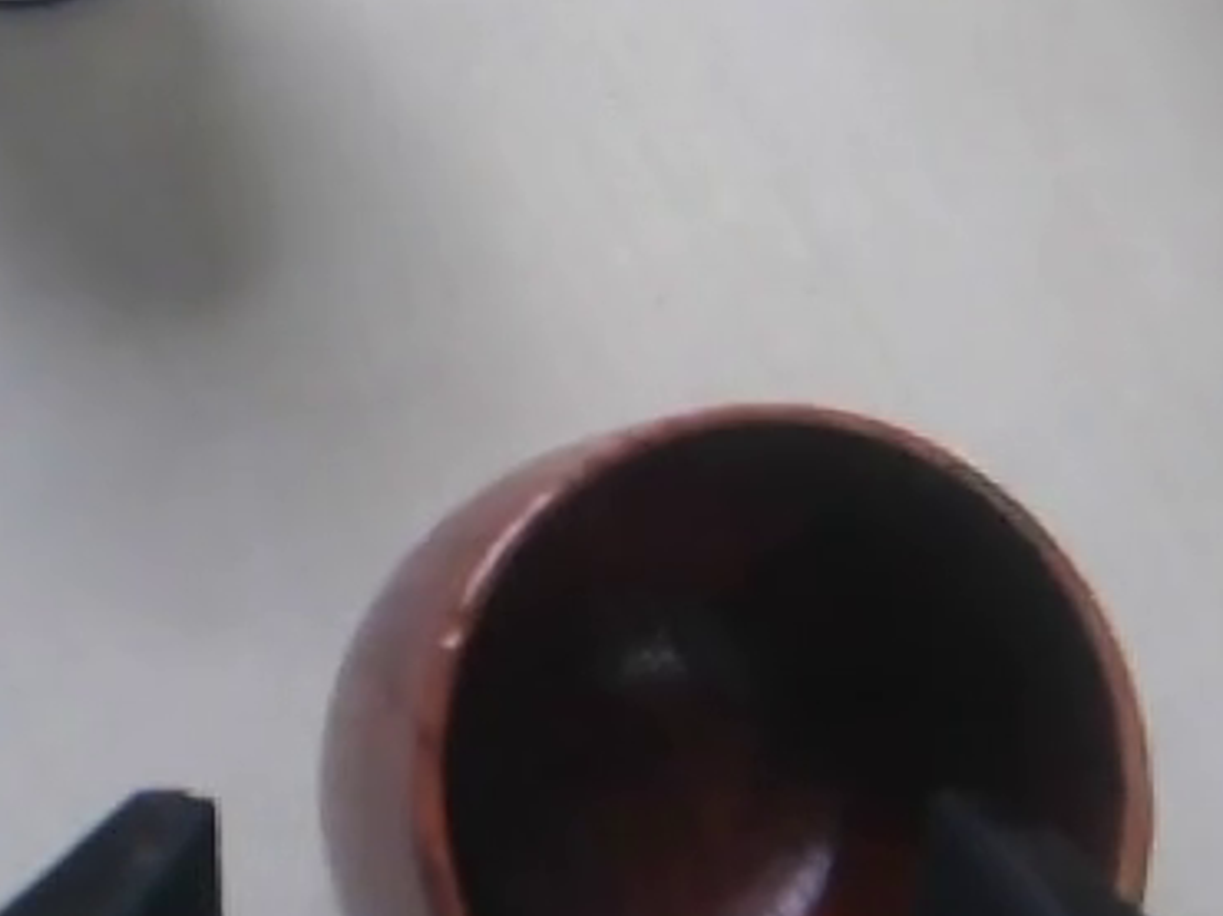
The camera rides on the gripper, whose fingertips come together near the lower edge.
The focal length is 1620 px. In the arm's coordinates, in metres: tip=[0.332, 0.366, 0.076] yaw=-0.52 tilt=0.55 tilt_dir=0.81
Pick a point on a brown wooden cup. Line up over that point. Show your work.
Brown wooden cup: at (662, 699)
Going straight down, the gripper lands at: (475, 849)
Offset right in the picture: about 0.022 m
Offset up in the picture: about 0.018 m
Picture right, in the arm's axes = (cos(yaw), sin(yaw)) = (cos(-0.52), sin(-0.52)) = (0.868, -0.497)
Picture up, in the arm's axes = (-sin(yaw), cos(yaw)) = (0.497, 0.868)
Move = offset right * picture right + offset up * picture up = 0.022 * (0.868, -0.497) + 0.018 * (0.497, 0.868) = (0.028, 0.005) m
Target = tip + move = (0.332, 0.366) + (0.028, 0.005) = (0.360, 0.371) m
Distance to move = sqrt(0.028^2 + 0.005^2) = 0.028 m
Lined up before the move (within 0.02 m)? 0.028 >= 0.02, so no
